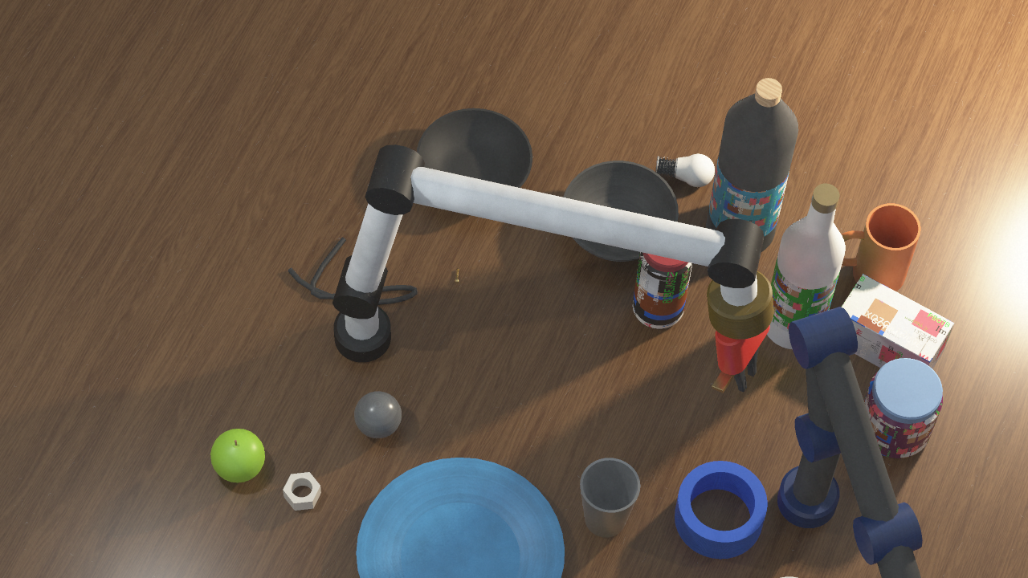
Estimate the ball's real width, not how big it looks in the image. Use meters. Number only. -> 0.06
What's the camera's distance to the ball? Use meters. Number only. -> 2.98
Tell me how far into the scene the nut sits, measured from the camera. Use meters. Number only. -> 2.98
